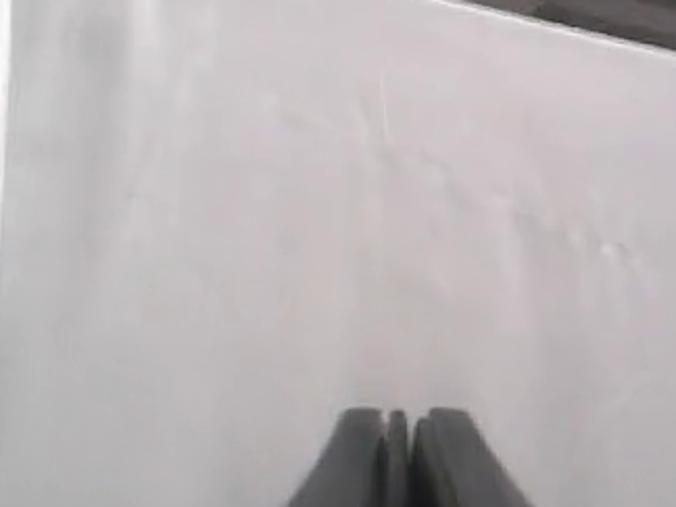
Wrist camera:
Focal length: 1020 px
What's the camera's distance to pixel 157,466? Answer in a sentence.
The z-distance from the camera to pixel 157,466 is 27.8 inches.
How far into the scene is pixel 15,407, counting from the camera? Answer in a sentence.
Pixel 15,407 is at a depth of 27.5 inches.
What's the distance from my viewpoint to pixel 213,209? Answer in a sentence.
Seen from the camera, pixel 213,209 lies at a depth of 30.6 inches.
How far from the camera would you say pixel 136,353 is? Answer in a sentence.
Pixel 136,353 appears at a camera distance of 28.7 inches.
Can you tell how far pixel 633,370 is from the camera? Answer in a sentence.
As far as I can tell, pixel 633,370 is 31.6 inches from the camera.
